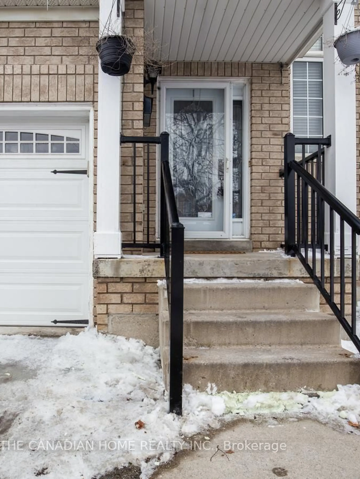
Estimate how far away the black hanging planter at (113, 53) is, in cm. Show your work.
Edges: (115, 34), (115, 76)
Actual span ≈ 32.9 cm
Span in pixels = 76 − 34 = 42 px
Focal length ≈ 370 px
Distance = focal length × actual span / span in pixels = 370 × 32.9 / 42 = 289.8 cm
